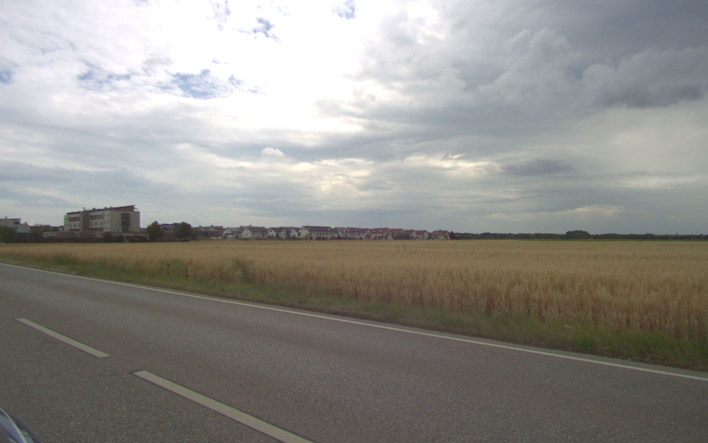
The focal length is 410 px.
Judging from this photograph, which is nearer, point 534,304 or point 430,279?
point 534,304

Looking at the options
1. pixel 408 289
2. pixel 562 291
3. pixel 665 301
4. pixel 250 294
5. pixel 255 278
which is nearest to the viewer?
pixel 665 301

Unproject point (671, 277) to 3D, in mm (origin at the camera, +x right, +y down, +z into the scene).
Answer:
(5625, 967, 7389)

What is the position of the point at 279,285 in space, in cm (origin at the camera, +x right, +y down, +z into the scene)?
(-215, 177, 1168)

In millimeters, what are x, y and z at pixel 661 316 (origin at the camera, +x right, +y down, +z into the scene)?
(4911, 1465, 6630)

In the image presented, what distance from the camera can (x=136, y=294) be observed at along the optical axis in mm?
11706

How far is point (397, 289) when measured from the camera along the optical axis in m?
9.44

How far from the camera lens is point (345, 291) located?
10.1 metres

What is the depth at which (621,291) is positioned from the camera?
7405 mm

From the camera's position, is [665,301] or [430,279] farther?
[430,279]

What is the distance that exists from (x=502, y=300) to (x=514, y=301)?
1.62 ft

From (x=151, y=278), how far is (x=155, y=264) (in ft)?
6.38

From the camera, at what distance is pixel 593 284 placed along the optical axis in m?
7.79

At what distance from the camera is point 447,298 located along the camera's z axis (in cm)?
850

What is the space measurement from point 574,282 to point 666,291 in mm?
1436

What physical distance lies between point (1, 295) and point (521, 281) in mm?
13484

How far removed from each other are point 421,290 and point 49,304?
29.0 feet

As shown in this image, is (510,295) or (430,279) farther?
(430,279)

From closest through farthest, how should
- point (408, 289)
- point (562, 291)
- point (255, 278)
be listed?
point (562, 291) < point (408, 289) < point (255, 278)

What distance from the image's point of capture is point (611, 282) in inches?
301

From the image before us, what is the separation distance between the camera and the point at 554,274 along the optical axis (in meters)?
8.57

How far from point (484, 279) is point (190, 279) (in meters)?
10.1

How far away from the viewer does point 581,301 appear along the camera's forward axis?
7.27 meters
